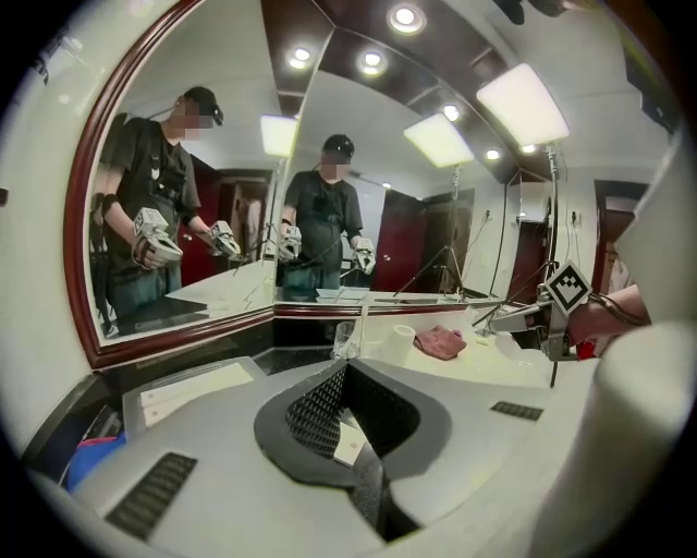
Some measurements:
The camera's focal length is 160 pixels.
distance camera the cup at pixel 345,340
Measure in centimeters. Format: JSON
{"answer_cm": 39.2}
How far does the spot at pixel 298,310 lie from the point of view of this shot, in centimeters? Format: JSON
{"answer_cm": 41.6}
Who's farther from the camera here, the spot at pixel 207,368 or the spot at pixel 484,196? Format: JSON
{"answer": "spot at pixel 484,196"}
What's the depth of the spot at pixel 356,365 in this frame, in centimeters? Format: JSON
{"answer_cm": 9.5}
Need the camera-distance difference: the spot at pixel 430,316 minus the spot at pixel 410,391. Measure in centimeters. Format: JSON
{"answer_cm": 52.7}
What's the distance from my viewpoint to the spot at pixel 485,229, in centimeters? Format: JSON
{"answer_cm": 128.2}
